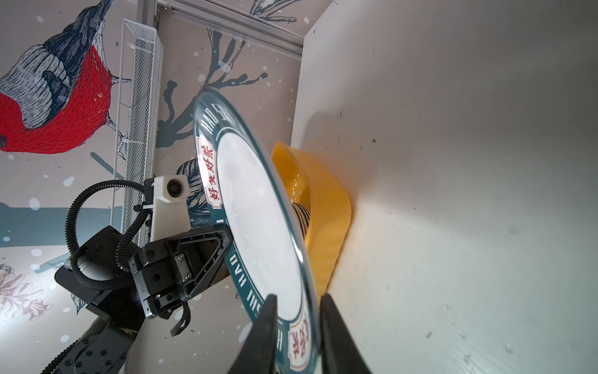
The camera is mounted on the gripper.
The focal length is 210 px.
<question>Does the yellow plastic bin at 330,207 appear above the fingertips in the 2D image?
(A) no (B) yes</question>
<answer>B</answer>
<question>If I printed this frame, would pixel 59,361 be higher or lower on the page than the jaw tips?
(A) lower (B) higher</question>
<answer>A</answer>
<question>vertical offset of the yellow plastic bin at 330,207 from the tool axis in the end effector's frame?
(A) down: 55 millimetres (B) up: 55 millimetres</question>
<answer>A</answer>
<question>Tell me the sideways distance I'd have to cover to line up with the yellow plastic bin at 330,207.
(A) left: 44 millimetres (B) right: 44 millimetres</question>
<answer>B</answer>
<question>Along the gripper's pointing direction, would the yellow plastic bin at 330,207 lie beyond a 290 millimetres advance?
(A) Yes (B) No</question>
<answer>B</answer>
